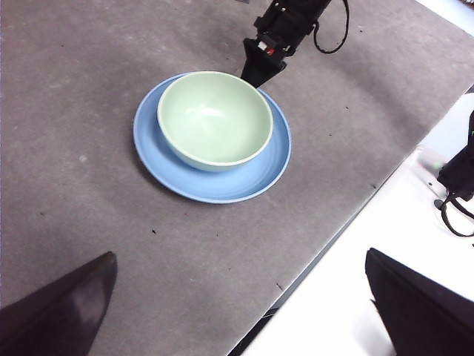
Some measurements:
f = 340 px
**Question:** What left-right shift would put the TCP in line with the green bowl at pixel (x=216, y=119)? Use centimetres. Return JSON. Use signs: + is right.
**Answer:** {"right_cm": -3.8}

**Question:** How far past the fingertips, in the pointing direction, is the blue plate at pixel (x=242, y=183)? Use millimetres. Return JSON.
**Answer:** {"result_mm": 301}

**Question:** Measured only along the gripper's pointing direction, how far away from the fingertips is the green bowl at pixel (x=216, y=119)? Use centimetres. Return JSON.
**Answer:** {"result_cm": 36.8}

